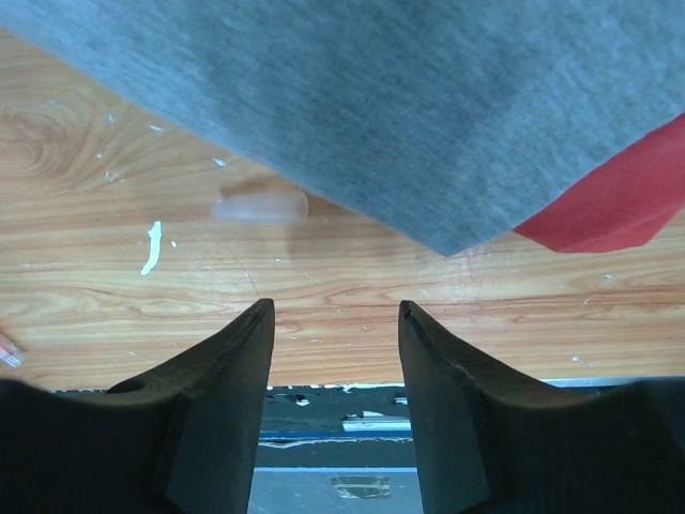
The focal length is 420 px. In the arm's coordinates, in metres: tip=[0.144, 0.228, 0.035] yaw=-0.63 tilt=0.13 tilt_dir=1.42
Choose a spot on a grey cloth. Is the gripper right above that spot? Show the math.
Grey cloth: pixel (439, 117)
Where the gripper would land: (327, 262)
Offset right in the image ≈ 0.028 m
Offset up in the image ≈ 0.076 m
Image right, in the arm's axes = (cos(yaw), sin(yaw)) = (cos(-0.63), sin(-0.63)) = (0.808, -0.589)
Image up, in the arm's axes = (-sin(yaw), cos(yaw)) = (0.589, 0.808)
Move = offset right · image right + offset up · image up = 0.028 · (0.808, -0.589) + 0.076 · (0.589, 0.808) = (0.067, 0.045) m
Target = tip + move = (0.144, 0.228) + (0.067, 0.045) = (0.211, 0.273) m
Length of the move = √(0.067² + 0.045²) = 0.081 m
Lined up (within 0.02 m)? 0.081 ≥ 0.02, so no
